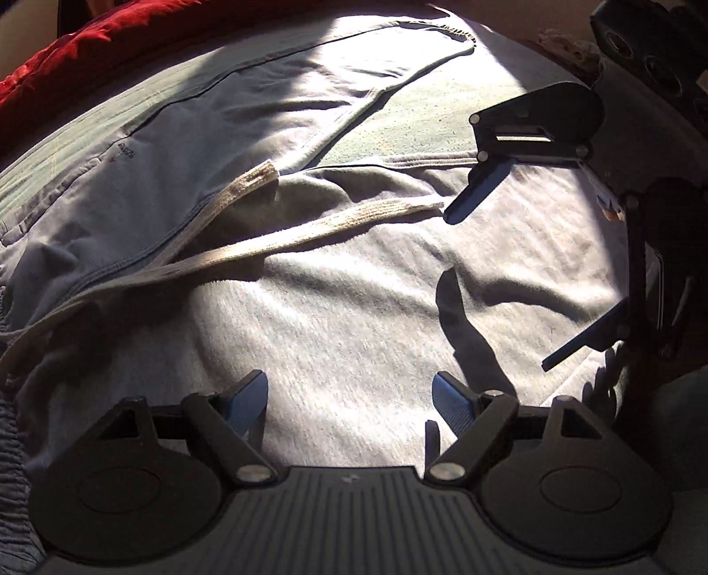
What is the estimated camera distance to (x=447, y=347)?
18.6 centimetres

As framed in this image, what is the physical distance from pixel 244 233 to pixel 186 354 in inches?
3.46

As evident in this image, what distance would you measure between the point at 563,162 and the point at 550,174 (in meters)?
0.17

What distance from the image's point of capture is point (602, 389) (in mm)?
179

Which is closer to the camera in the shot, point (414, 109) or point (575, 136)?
point (575, 136)

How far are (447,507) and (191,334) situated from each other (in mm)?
169

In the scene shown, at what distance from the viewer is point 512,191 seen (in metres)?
0.26

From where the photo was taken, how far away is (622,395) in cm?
17.9

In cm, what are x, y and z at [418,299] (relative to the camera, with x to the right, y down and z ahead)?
(4.1, 0.1, 20.0)

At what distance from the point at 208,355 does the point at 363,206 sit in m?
0.14

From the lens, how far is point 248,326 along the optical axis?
0.590 feet

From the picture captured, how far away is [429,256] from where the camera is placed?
0.22 meters

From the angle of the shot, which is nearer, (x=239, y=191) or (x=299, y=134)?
(x=239, y=191)

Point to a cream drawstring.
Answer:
[309, 225]

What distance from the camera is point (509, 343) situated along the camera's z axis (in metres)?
0.19

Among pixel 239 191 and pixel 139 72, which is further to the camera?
pixel 139 72

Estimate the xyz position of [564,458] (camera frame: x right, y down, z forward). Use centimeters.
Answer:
(4.6, 3.4, 5.4)

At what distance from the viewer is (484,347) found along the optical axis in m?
0.19
